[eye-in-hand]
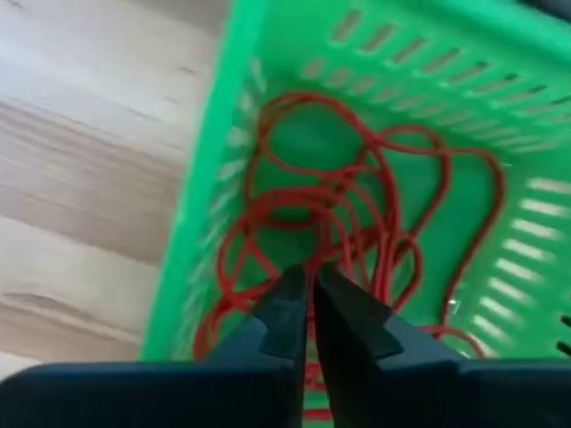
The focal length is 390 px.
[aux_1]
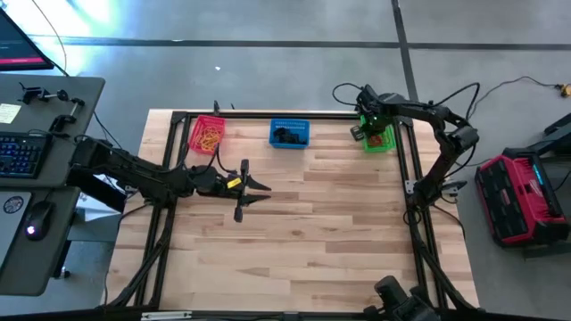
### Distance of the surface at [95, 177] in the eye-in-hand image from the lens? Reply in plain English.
4.6 inches or so.

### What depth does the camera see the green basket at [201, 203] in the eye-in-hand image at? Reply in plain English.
Close to 2.9 inches.

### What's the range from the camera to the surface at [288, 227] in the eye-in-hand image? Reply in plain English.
Depth: 5.0 inches.

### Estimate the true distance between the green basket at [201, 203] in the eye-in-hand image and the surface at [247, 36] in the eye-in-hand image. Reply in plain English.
1.2 inches or so.

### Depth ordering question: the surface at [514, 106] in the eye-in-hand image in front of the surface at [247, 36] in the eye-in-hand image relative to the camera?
nope

